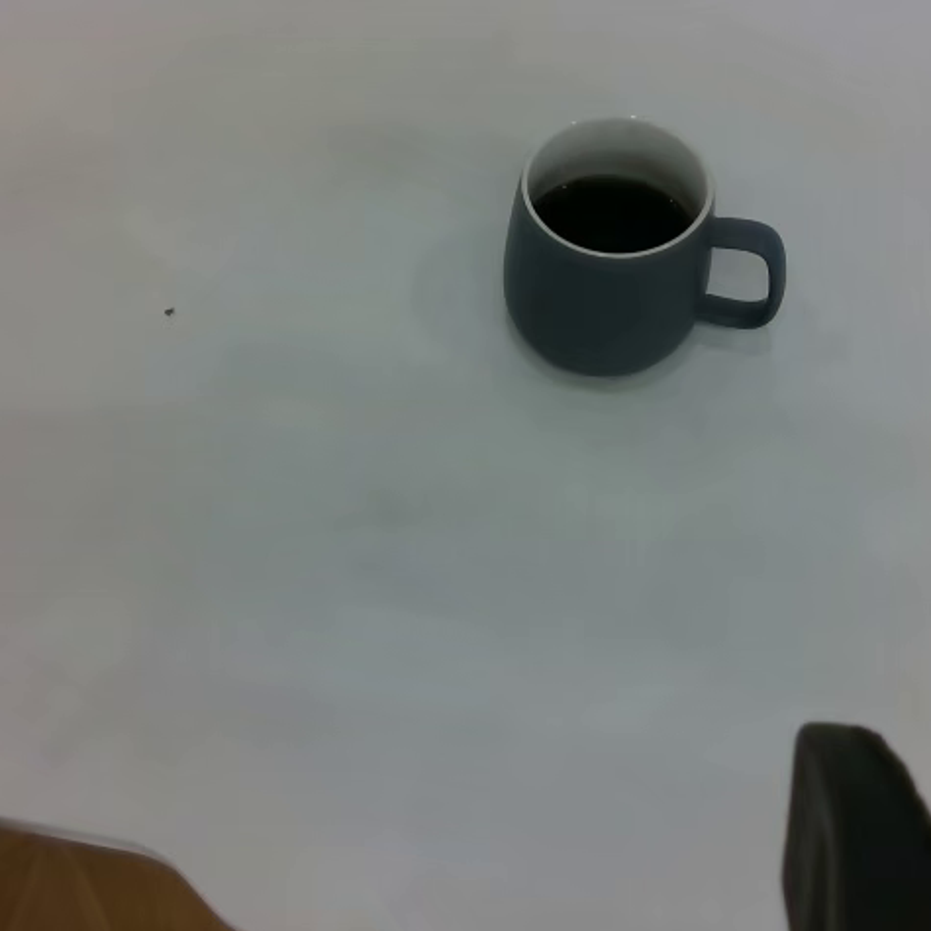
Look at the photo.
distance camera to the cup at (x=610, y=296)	0.513 metres
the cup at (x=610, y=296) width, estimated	0.102 metres
